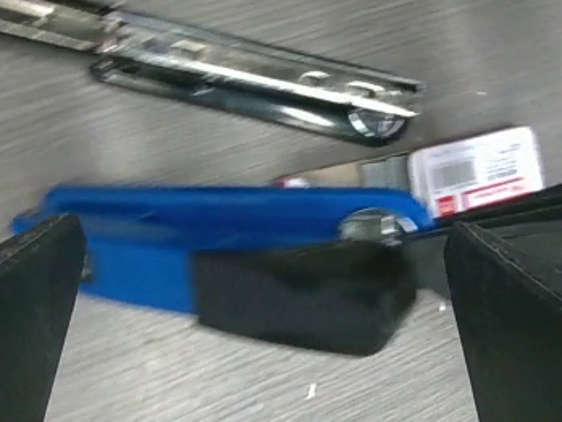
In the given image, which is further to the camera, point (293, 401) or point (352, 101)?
point (293, 401)

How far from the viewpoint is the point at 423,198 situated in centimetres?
30.7

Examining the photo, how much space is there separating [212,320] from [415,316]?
0.160 m

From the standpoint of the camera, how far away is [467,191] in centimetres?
31.5

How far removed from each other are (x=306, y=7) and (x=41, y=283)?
8.38 inches

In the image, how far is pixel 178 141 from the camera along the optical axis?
280 mm

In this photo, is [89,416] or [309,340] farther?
[89,416]

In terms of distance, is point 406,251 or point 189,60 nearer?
point 406,251

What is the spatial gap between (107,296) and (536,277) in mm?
145

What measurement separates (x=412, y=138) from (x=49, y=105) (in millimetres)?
173

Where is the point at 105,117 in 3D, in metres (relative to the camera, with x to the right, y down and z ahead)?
(-0.075, -0.040, 0.269)

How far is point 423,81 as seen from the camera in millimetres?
318

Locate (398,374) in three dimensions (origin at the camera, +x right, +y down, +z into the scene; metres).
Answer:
(0.058, 0.080, 0.321)

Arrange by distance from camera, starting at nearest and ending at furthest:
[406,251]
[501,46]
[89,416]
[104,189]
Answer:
[406,251] → [104,189] → [89,416] → [501,46]

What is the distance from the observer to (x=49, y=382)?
5.15 inches

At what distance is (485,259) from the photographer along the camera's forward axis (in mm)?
125

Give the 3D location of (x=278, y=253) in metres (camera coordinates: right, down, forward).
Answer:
(-0.001, 0.012, 0.189)

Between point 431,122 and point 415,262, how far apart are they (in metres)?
0.131

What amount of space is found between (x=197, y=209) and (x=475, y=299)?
0.119 meters

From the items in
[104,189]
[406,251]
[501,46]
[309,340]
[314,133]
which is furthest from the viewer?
[501,46]

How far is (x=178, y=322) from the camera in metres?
0.284

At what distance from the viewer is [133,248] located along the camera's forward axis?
0.653ft

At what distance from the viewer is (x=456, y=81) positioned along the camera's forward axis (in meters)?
0.324
